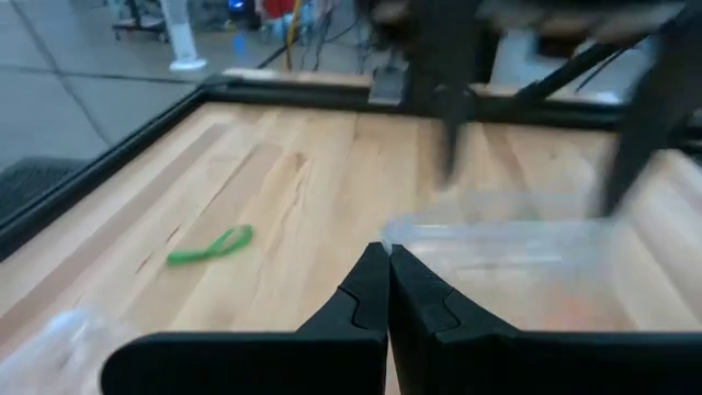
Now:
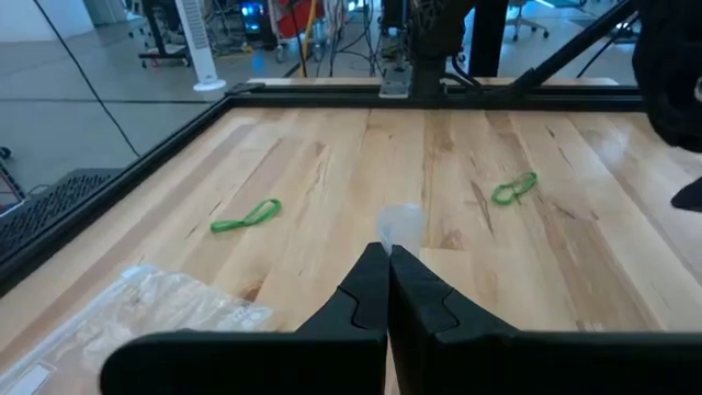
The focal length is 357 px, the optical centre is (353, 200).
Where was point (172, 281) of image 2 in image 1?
[113, 335]
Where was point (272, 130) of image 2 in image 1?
[249, 133]
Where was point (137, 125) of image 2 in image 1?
[107, 103]
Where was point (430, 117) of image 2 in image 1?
[423, 129]
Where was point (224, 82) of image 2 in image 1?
[203, 62]
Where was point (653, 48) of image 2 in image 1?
moved
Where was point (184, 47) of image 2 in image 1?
[162, 22]
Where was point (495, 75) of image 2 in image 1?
[488, 80]
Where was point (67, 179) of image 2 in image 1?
[13, 170]
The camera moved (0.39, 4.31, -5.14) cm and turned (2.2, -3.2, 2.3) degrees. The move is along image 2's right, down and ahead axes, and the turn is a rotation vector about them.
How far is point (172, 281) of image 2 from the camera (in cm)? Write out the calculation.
Same point in image 1: (113, 335)
Lens distortion: small
Corrected for the turn = (113, 335) rotated by (-2.2, 3.2, -2.3) degrees = (143, 355)
Shift in y = 355 - 281 = 74 px
Pixels from centre = 355 - 200 = 155 px
Depth = (focal length * move down - pixels from centre * move ahead) / shift = (357 * 4.31 - 155 * (-5.14)) / 74 = (1538.67 - (-796.7)) / 74 = 2335.37 / 74 = 31.6 cm
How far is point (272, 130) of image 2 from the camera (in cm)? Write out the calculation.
Same point in image 1: (249, 133)
Lens distortion: small
Corrected for the turn = (249, 133) rotated by (-2.2, 3.2, -2.3) degrees = (269, 152)
Shift in y = 152 - 130 = 22 px
Pixels from centre = 152 - 200 = -48 px
Depth = (focal length * move down - pixels from centre * move ahead) / shift = (357 * 4.31 - (-48) * (-5.14)) / 22 = (1538.67 - 246.72) / 22 = 1291.95 / 22 = 58.7 cm
